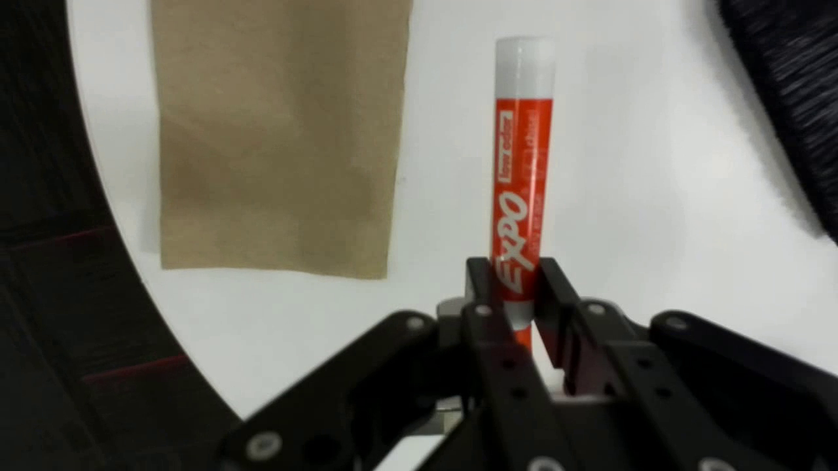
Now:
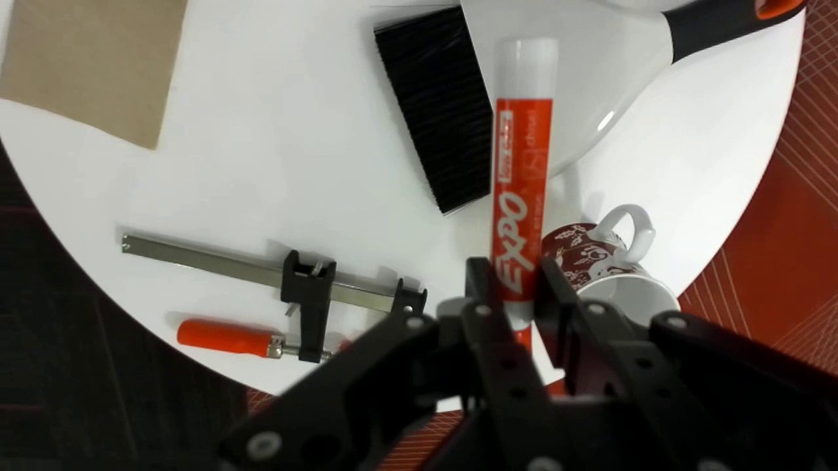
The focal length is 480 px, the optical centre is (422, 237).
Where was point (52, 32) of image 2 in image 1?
[220, 151]
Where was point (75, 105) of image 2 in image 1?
[266, 248]
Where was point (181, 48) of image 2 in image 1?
[407, 116]
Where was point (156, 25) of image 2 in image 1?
[367, 93]
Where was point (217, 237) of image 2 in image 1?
hidden
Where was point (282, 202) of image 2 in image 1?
hidden
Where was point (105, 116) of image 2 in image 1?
[310, 251]
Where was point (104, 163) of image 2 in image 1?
[315, 319]
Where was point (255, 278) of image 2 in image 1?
hidden
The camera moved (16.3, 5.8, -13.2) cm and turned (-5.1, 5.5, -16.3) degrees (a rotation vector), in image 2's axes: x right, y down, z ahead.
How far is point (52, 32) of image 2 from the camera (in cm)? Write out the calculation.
In image 1: (220, 151)
Lens distortion: small
Corrected for the turn = (220, 151) rotated by (5.1, -5.5, 16.3) degrees = (199, 37)
Shift in x = 199 - 52 = 147 px
Pixels from centre = 199 - 422 = -223 px
Depth = (focal length * move right - pixels from centre * move ahead) / shift = (480 * 16.3 - (-223) * (-13.2)) / 147 = (7824 - 2943.6) / 147 = 4880.4 / 147 = 33.2 cm
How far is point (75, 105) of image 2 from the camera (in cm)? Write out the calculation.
In image 1: (266, 248)
Lens distortion: small
Corrected for the turn = (266, 248) rotated by (5.1, -5.5, 16.3) degrees = (222, 152)
Shift in x = 222 - 75 = 147 px
Pixels from centre = 222 - 422 = -200 px
Depth = (focal length * move right - pixels from centre * move ahead) / shift = (480 * 16.3 - (-200) * (-13.2)) / 147 = (7824 - 2640) / 147 = 5184 / 147 = 35.3 cm
